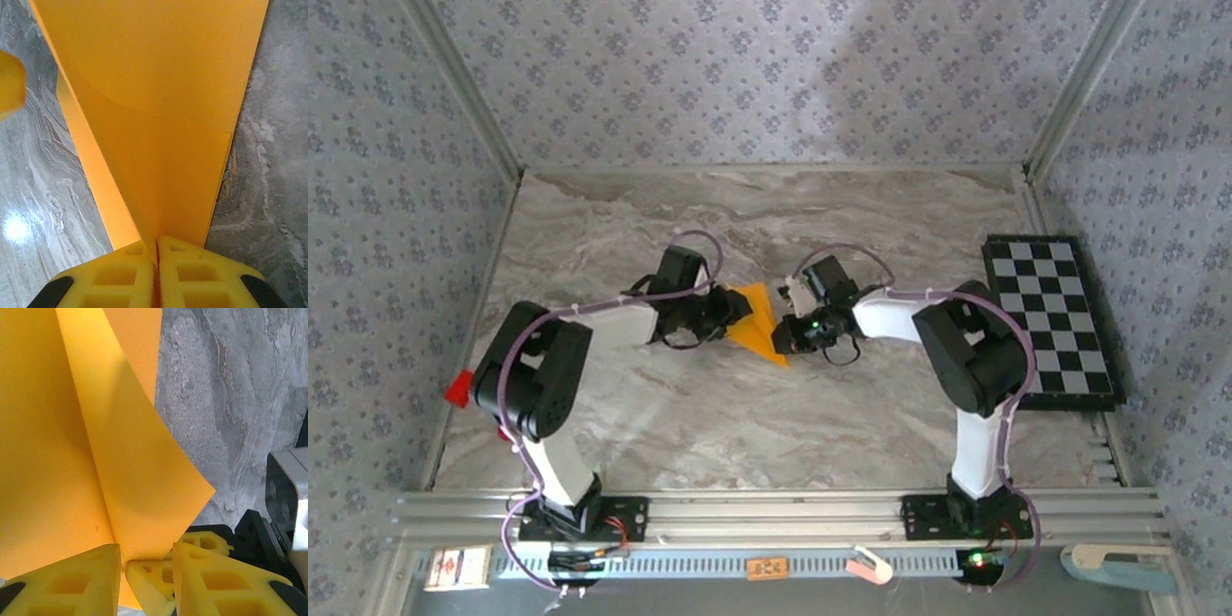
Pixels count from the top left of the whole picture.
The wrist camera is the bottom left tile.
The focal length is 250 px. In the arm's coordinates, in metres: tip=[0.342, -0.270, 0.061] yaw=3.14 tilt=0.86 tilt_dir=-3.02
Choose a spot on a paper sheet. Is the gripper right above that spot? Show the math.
Paper sheet: at (29, 436)
Where the gripper would land: (75, 514)
Error right in the picture ~ -0.015 m
Error up in the picture ~ 0.041 m
Picture right, in the arm's axes = (cos(yaw), sin(yaw)) = (cos(3.14), sin(3.14)) = (-1.000, 0.002)
Picture up, in the arm's axes = (-sin(yaw), cos(yaw)) = (-0.002, -1.000)
Move = error right * picture right + error up * picture up = -0.015 * (-1.000, 0.002) + 0.041 * (-0.002, -1.000) = (0.015, -0.041) m
Target = tip + move = (0.342, -0.270) + (0.015, -0.041) = (0.357, -0.311) m
Length of the move = sqrt(0.015**2 + (-0.041)**2) = 0.044 m
Lined up (within 0.02 m)? 0.044 >= 0.02, so no
